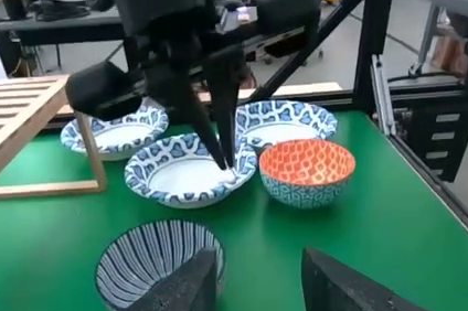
Say someone nudges the light blue bowl @ (156, 246) straight toward the middle of the picture. Would it slide right or left? Right
Does the light blue bowl @ (156, 246) appear somewhere other than right of the photo's centre? Yes
